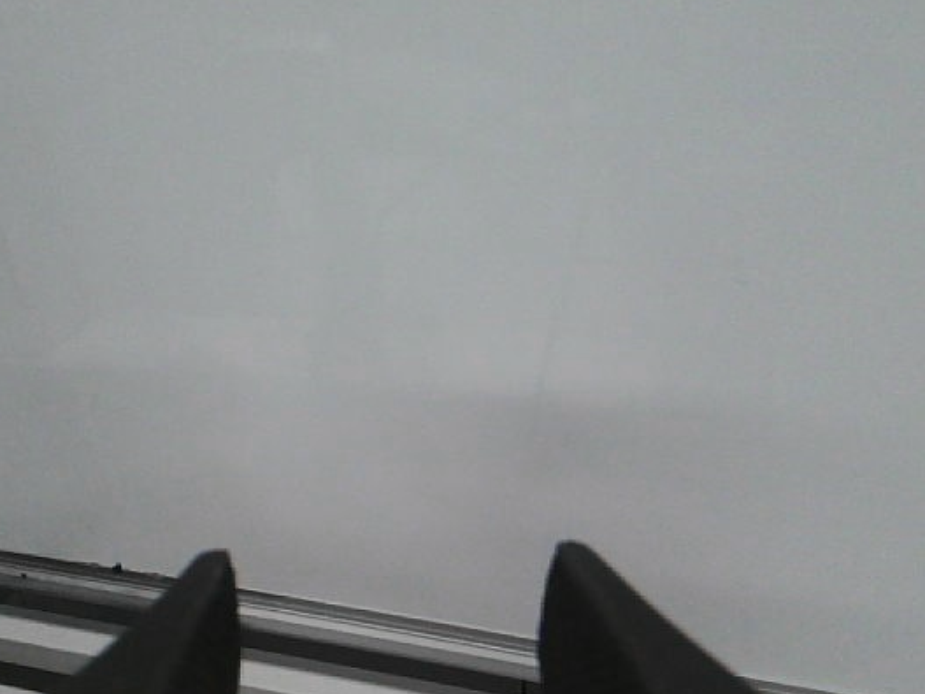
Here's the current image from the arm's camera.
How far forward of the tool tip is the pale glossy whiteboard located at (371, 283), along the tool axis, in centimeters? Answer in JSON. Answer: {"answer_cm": 16.1}
